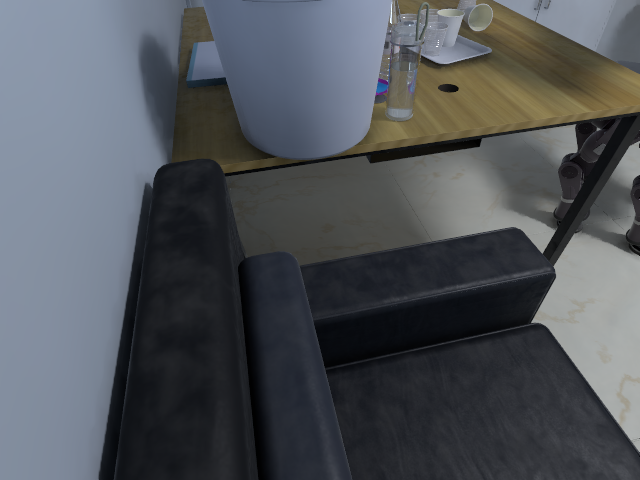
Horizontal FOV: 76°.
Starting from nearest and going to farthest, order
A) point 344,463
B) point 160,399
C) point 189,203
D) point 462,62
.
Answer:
point 160,399 → point 344,463 → point 189,203 → point 462,62

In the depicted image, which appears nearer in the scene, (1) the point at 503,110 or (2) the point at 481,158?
(1) the point at 503,110

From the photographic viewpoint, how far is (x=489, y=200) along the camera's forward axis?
189.7cm

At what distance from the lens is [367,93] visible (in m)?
0.781

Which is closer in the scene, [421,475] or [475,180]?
[421,475]

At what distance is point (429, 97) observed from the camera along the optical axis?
1015mm

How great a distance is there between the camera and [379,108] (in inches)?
38.65

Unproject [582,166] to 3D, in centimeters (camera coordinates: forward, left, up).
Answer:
(153.8, -98.4, 27.5)

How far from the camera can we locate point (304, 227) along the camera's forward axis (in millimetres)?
1805

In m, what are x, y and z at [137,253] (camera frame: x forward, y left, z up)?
(0.559, 0.249, -0.018)

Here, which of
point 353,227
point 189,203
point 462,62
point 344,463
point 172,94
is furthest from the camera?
point 353,227

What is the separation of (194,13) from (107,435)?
65.15 inches

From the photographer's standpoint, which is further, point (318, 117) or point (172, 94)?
point (172, 94)

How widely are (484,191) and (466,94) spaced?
1.024 m

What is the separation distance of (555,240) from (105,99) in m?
1.314

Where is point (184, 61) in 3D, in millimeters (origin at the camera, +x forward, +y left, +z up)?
(1244, 411, 541)

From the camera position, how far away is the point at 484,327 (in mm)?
935

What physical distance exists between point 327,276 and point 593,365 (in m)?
1.004

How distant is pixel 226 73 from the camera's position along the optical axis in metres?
0.778

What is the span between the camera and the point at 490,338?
0.915 metres

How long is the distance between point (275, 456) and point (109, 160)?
39.7 centimetres

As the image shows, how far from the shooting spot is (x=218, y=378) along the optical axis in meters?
0.378

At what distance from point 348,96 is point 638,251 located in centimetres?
151.1
